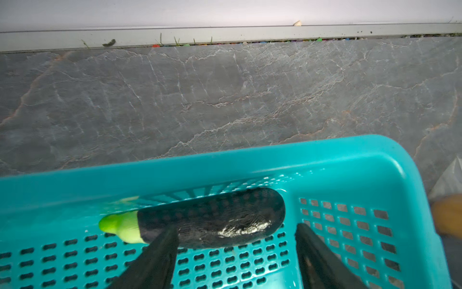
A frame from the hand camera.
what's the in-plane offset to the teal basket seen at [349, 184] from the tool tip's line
right 0.092 m / up 0.002 m
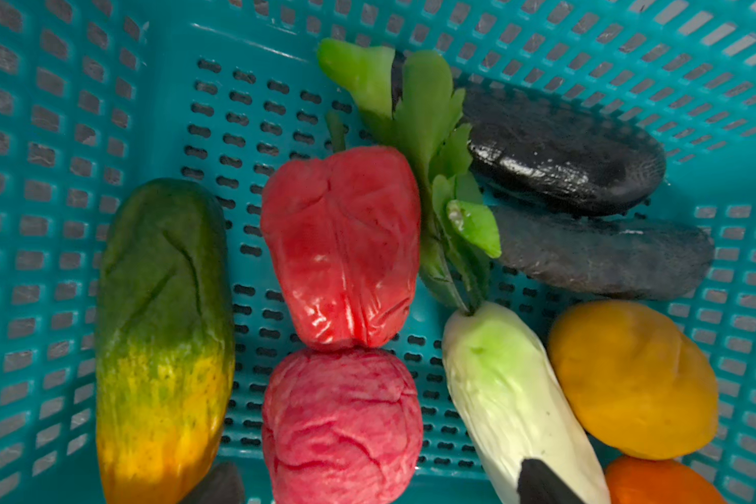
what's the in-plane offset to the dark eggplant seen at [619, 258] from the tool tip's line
right 0.110 m / up 0.030 m
